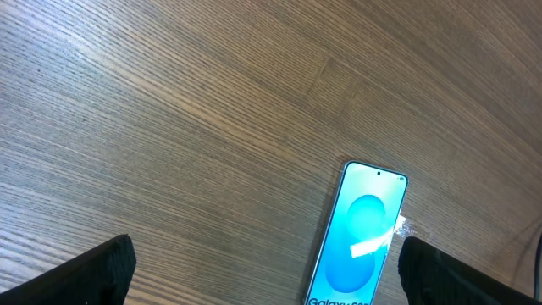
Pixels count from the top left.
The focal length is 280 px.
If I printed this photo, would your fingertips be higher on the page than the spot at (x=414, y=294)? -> yes
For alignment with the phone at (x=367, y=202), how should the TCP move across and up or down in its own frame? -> right: 3.5 in / down: 3.1 in
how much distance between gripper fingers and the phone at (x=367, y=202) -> 7.0 in
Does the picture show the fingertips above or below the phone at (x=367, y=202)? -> below
